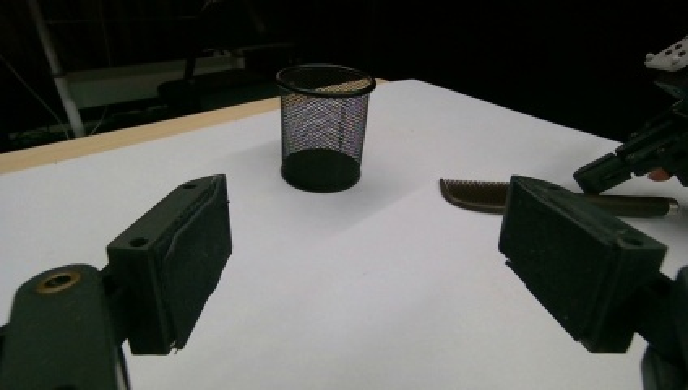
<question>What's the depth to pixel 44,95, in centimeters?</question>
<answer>153 centimeters</answer>
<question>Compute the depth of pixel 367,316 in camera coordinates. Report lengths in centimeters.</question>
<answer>23 centimeters</answer>
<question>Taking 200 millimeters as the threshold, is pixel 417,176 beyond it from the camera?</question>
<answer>Yes</answer>
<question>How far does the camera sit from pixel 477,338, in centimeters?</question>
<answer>22 centimeters</answer>
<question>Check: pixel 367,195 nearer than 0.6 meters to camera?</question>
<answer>Yes</answer>
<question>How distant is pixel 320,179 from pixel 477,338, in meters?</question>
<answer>0.19 meters</answer>
